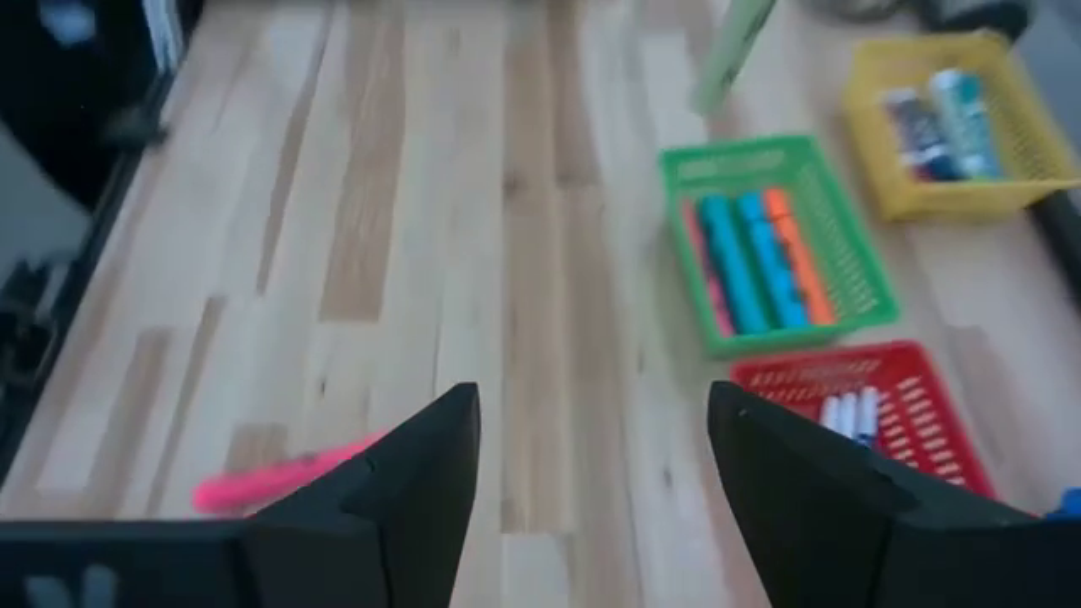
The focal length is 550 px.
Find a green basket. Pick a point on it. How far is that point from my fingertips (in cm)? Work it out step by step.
Where the fingertips would meet: at (596, 399), depth ≈ 10.9 cm
Green basket: at (737, 168), depth ≈ 39.9 cm
Forward = object depth − fingertip depth = 39.9 − 10.9 = 29.0 cm
Right of the fingertips ≈ 13.1 cm
Down from the fingertips ≈ -12.0 cm
Straight-line distance = √(forward² + right² + down²) = √(29.0² + 13.1² + (-12.0)²) = 34.0 cm
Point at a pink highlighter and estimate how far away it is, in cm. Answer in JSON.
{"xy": [230, 492], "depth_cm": 32.2}
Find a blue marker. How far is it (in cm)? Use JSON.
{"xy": [730, 262], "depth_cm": 37.6}
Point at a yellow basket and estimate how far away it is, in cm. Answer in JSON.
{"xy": [896, 65], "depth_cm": 44.3}
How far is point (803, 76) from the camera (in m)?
0.494
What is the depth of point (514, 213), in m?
0.432
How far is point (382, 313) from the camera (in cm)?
39.4
